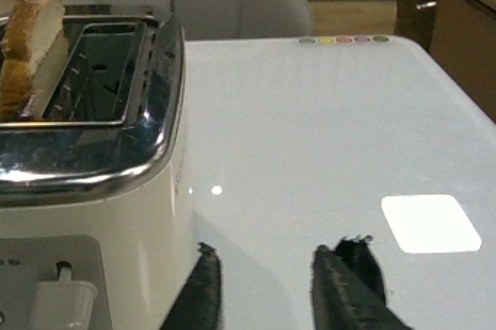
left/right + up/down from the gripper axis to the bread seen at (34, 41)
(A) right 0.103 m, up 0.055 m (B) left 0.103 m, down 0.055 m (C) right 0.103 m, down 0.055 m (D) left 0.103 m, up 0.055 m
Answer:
B
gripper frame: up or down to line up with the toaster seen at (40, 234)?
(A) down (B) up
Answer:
A
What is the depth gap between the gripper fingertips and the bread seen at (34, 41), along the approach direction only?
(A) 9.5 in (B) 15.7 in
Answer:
A
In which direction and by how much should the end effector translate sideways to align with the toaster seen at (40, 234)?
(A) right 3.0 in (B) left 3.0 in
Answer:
B
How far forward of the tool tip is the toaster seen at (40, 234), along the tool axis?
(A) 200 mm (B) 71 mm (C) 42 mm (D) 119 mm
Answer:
D
